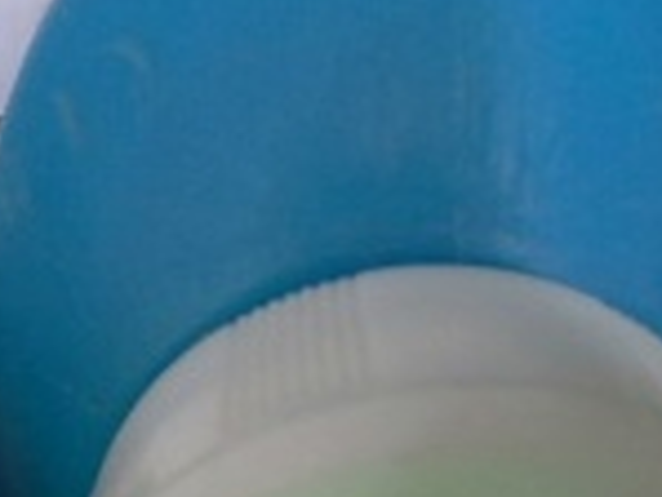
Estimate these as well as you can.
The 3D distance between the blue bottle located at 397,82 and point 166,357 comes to 2.9 centimeters.
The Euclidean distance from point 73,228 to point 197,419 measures 2.4 centimeters.
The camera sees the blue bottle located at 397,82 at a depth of 7.8 centimeters.
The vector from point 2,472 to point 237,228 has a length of 3.4 centimeters.
